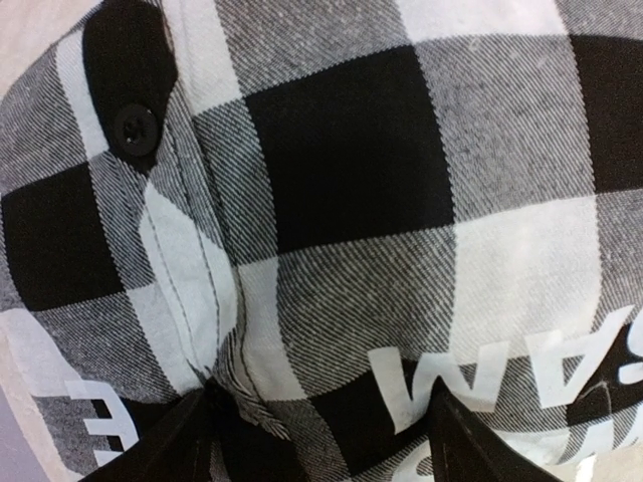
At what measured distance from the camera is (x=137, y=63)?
6.9cm

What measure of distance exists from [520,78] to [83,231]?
0.116m

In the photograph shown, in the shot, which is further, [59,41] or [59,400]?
[59,400]

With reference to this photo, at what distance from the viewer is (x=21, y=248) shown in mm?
78

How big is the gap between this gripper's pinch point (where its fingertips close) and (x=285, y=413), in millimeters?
13

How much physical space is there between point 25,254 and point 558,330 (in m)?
0.157

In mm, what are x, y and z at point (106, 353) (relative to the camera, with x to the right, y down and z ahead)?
(-61, 34, 82)

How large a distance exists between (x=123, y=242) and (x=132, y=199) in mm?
12

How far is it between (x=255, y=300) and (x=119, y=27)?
0.260 ft

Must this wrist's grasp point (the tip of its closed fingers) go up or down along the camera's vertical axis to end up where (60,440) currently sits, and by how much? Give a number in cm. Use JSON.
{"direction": "down", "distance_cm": 2.9}

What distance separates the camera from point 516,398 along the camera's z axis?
0.266 feet

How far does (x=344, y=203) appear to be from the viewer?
0.073 metres

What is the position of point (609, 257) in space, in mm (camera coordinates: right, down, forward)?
(79, 6, 70)

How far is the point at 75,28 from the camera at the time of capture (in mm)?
68

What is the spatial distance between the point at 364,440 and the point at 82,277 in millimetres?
92

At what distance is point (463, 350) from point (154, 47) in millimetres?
107

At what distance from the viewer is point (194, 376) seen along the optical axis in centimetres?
8.3

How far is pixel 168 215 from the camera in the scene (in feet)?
0.246

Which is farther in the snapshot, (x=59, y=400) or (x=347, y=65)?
(x=59, y=400)

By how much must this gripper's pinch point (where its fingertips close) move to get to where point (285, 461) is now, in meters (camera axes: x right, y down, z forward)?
(-0.010, 0.015, -0.006)

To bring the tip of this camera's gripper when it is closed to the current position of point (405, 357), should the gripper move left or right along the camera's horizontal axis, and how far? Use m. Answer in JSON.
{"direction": "right", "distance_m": 0.021}

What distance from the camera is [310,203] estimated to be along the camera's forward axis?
74 millimetres

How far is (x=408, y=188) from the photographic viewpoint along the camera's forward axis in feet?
0.233

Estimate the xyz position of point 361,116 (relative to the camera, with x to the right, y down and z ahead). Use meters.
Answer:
(0.009, -0.025, 0.069)
